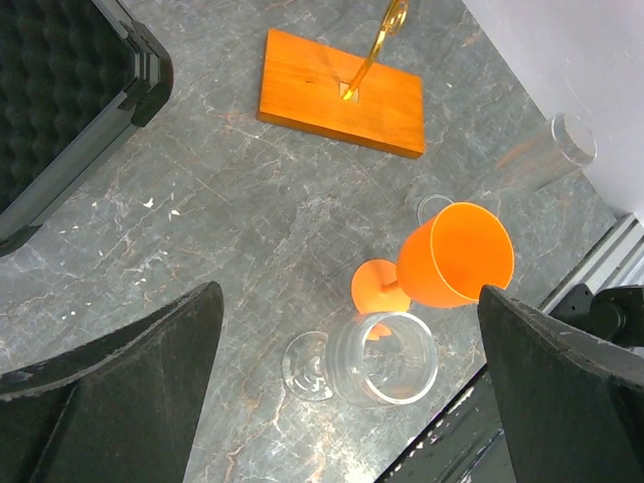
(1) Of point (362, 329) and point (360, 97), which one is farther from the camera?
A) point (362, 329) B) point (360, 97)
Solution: B
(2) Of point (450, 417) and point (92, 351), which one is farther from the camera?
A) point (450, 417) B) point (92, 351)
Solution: A
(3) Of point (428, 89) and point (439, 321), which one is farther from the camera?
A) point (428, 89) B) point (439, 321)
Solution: A
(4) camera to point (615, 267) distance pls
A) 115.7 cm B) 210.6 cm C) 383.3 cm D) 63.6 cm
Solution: D
